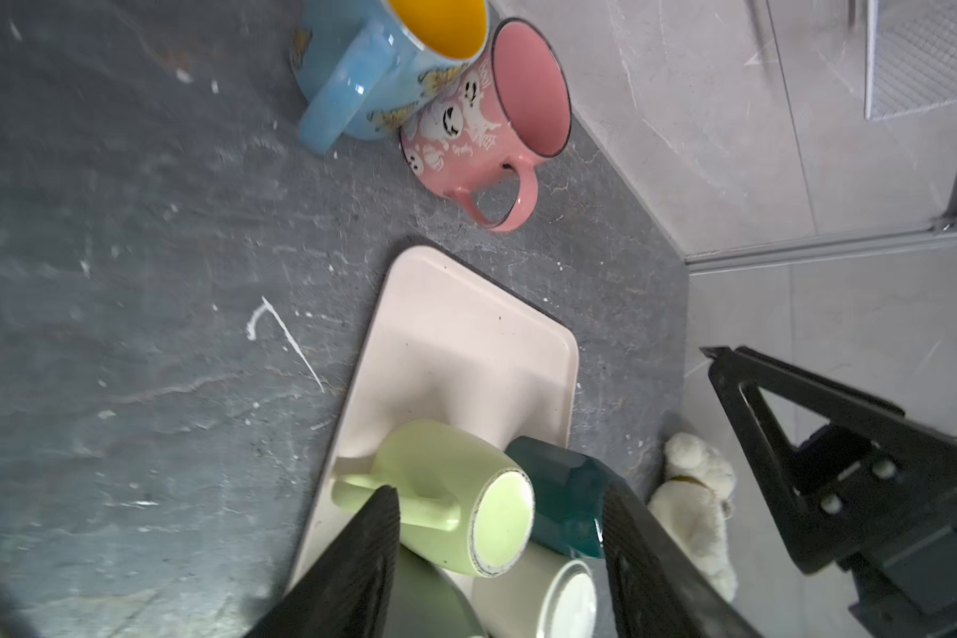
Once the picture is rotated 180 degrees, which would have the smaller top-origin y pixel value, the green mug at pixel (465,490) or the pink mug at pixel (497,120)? The green mug.
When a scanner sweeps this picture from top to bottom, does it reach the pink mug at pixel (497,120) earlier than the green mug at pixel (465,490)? Yes.
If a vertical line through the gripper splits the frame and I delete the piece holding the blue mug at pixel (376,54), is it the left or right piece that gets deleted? Left.
